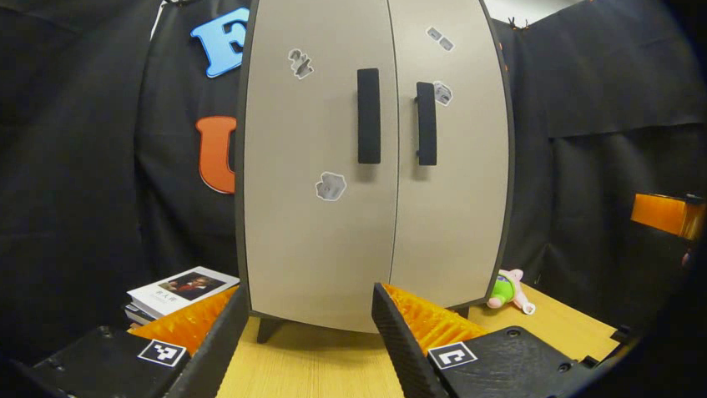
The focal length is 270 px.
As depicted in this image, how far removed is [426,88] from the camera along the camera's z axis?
33.2 cm

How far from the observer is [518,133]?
914mm

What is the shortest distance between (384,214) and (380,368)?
344 millimetres

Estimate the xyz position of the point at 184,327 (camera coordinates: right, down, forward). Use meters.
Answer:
(-0.071, 0.068, 0.088)

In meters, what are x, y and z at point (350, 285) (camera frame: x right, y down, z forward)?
(-0.001, 0.143, 0.370)

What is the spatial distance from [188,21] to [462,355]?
135.1cm

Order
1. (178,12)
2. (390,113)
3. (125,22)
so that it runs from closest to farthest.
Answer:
(390,113) → (125,22) → (178,12)

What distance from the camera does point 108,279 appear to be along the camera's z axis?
0.580 meters

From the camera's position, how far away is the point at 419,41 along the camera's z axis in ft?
1.083

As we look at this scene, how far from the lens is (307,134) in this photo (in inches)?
13.40

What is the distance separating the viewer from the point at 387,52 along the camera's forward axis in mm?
325

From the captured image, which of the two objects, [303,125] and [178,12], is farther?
[178,12]

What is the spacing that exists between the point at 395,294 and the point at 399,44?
0.367 meters

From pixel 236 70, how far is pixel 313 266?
90.1 cm

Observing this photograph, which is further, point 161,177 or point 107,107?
point 161,177

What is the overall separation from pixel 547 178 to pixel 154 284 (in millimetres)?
1429

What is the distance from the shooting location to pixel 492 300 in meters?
0.536

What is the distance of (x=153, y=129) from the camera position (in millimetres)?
736

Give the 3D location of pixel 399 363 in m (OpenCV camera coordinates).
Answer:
(0.023, 0.083, 0.096)

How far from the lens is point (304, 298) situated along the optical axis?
370 millimetres

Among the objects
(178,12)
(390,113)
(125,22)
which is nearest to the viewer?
(390,113)

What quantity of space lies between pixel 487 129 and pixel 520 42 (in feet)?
3.407
